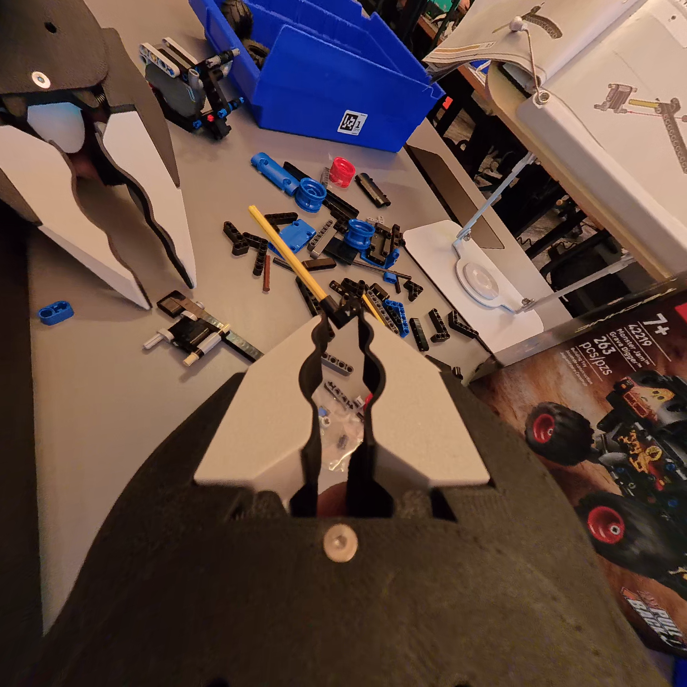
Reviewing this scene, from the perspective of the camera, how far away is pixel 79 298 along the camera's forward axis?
0.182m

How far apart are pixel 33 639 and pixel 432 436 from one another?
172 millimetres

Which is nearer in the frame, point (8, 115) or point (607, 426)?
point (8, 115)

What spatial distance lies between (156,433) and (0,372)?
0.074 metres

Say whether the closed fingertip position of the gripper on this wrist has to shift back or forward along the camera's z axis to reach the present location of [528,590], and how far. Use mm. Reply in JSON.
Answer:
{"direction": "back", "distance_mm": 108}

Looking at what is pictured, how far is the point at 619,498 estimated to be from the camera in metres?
0.225

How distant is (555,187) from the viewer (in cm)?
157.8

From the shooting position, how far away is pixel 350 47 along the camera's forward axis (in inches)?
19.74

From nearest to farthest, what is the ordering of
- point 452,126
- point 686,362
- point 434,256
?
point 686,362 < point 434,256 < point 452,126

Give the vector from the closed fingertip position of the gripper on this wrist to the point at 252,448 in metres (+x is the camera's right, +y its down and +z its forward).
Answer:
(-0.023, 0.040, -0.083)

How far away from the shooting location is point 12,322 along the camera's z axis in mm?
151

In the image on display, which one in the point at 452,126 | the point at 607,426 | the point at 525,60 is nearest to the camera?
the point at 607,426

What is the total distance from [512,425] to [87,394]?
32.7 cm

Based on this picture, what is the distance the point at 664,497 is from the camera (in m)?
0.204

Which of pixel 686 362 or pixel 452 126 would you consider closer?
pixel 686 362

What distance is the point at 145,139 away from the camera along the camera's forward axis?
16.6 centimetres

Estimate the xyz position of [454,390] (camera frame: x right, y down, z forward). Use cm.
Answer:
(3.4, 1.4, 8.7)

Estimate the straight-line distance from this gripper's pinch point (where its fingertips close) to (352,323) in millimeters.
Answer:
124

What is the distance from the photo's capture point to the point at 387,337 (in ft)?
0.369

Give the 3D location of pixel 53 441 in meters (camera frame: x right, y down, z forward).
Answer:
(-0.147, 0.050, 0.146)

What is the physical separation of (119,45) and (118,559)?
0.232 metres

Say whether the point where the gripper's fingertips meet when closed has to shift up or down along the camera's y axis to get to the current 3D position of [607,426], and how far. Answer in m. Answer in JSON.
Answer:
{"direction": "down", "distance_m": 0.077}

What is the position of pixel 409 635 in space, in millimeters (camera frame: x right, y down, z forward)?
(9, 40, 40)

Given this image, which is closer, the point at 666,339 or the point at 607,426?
the point at 666,339

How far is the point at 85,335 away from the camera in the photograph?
0.174m

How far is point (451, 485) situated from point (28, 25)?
9.67 inches

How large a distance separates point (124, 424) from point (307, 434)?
0.147 metres
